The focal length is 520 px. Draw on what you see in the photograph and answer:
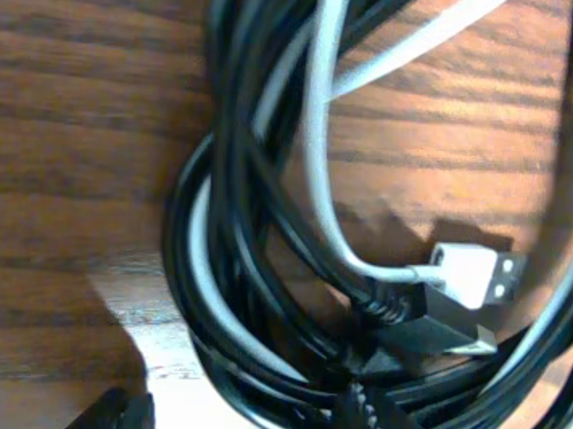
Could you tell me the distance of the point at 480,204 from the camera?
12.0 cm

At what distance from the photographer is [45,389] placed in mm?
87

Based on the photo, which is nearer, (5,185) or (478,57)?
(5,185)

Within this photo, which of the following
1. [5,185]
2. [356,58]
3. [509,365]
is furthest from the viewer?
[509,365]

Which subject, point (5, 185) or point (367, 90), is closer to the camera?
point (5, 185)

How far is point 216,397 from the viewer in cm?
10.2

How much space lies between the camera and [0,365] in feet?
0.270

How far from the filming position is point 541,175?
126 mm

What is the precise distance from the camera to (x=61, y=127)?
0.078 m

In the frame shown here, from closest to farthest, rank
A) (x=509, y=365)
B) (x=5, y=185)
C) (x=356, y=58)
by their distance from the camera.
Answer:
(x=5, y=185) < (x=356, y=58) < (x=509, y=365)

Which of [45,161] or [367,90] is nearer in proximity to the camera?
[45,161]

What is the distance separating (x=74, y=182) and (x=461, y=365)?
0.087 metres

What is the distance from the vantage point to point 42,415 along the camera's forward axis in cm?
8.8

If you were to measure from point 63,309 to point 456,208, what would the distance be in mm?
83

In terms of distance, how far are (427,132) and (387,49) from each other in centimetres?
2.0

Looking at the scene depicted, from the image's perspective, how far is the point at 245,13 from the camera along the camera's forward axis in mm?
83

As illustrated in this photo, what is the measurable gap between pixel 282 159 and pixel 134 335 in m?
0.041

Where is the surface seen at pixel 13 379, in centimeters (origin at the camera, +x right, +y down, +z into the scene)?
(-4.6, 2.8, 8.4)

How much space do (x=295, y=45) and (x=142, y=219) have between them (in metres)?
0.038

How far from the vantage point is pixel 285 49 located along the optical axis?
8.7cm

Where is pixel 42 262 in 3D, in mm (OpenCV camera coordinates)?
(-40, 8, 81)

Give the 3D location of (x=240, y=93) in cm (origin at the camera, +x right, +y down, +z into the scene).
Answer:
(-0.8, -1.9, 8.4)

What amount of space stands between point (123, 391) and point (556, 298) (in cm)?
9.6
